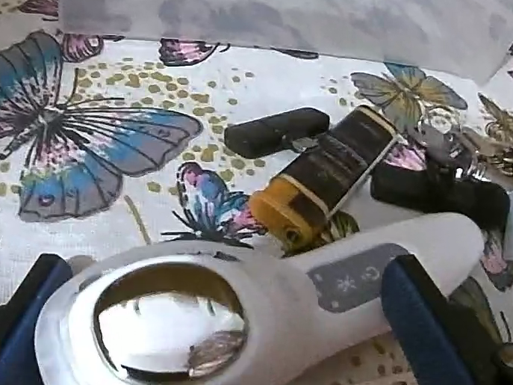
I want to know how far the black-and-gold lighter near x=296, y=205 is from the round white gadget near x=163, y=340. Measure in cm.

7.5cm

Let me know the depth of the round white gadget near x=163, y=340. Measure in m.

0.076m

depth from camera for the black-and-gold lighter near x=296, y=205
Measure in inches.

5.6in

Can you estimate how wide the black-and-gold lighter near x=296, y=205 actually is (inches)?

0.9in

